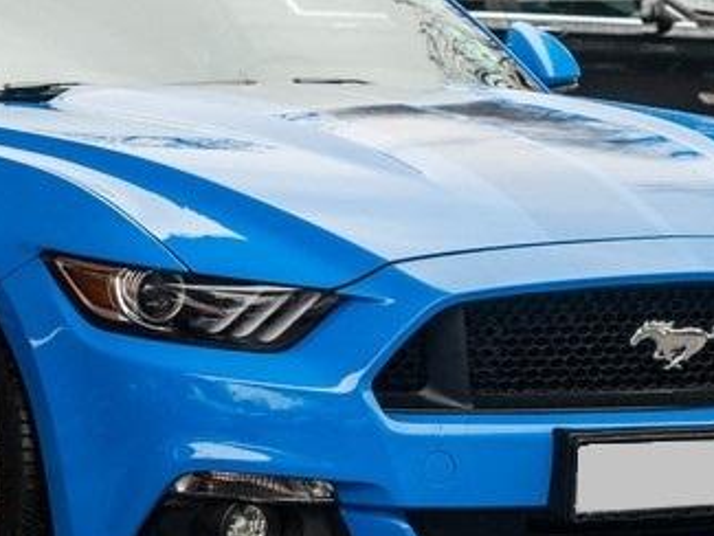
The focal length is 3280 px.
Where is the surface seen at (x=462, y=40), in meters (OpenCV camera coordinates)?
(0.23, -0.50, 7.28)

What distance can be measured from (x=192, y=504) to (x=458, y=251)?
1.97ft

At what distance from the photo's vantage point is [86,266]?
5.45m

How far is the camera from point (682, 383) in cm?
554

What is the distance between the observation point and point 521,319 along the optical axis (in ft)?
17.8

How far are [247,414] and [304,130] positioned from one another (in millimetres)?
864

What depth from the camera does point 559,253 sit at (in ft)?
17.9

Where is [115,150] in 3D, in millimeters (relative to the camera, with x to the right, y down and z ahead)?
(-422, -205, 5718)

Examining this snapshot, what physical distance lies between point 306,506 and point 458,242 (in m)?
0.50

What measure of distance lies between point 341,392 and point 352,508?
0.19 meters

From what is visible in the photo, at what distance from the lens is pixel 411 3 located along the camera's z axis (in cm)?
733

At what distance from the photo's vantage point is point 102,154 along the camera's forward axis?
5.70m

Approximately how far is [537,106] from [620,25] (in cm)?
1298

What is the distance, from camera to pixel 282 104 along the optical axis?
6312mm

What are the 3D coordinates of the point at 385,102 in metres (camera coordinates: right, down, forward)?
(0.06, -0.33, 6.47)

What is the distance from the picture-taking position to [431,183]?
5605mm

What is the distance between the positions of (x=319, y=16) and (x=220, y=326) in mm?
1805
